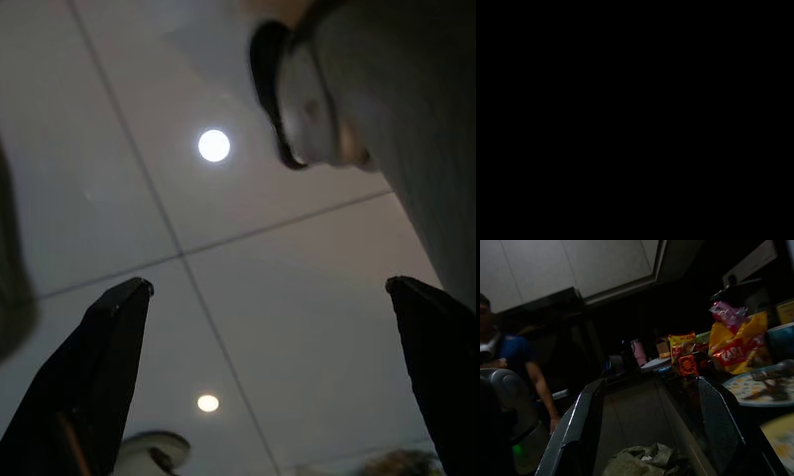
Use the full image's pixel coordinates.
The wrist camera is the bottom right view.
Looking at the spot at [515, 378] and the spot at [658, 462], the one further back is the spot at [658, 462].
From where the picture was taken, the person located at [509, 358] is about 0.976 metres away.
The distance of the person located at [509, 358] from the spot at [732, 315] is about 0.998 metres.
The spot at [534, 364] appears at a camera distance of 1.044 metres.
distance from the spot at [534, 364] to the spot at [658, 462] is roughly 0.792 metres
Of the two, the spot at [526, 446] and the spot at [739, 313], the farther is the spot at [739, 313].
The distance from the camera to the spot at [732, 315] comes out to 0.568 metres.
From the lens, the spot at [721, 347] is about 0.573 metres away.
